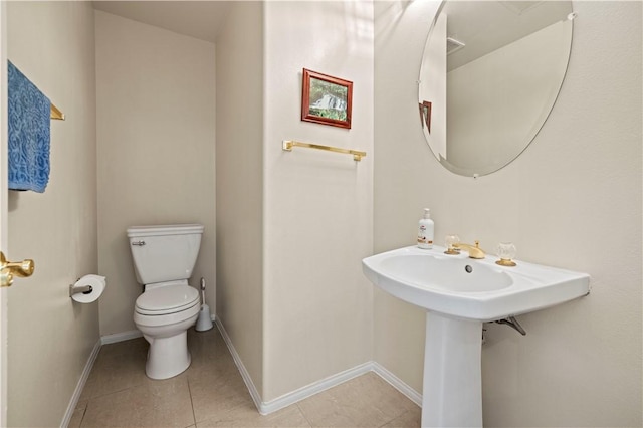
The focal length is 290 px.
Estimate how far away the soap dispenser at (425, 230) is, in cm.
132.2
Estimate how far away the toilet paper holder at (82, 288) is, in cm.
143.8
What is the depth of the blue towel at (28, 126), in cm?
86.2
